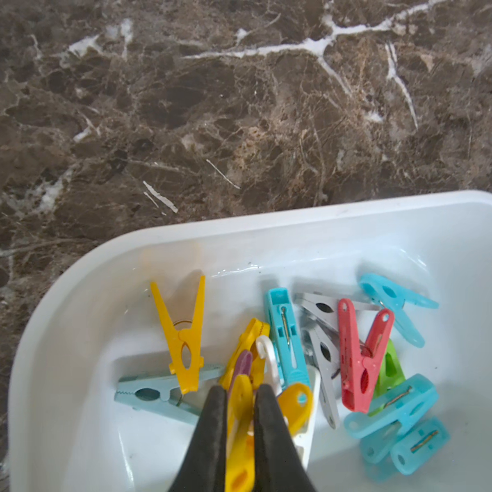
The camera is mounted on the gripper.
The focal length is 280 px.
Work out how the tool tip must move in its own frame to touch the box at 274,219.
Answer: 0.5 inches to the right, then 1.9 inches up, then 1.5 inches forward
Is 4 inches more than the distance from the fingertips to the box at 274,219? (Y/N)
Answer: Y
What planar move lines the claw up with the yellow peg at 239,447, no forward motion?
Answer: 0.0 inches to the left, then 0.4 inches down
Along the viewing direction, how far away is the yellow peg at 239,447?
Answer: Approx. 3.6 inches
